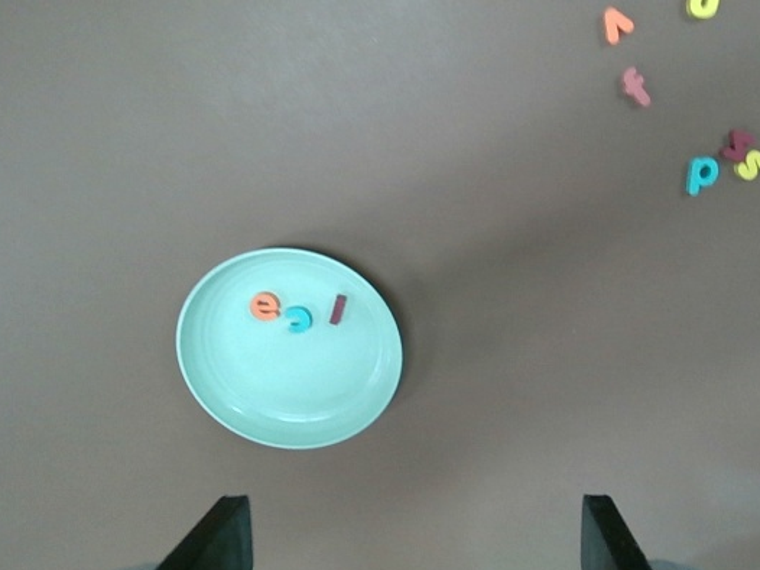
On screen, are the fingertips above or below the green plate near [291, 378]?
below
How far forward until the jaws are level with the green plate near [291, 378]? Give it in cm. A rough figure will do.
36
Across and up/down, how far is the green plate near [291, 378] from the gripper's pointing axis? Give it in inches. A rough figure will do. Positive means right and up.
[-6, -2]
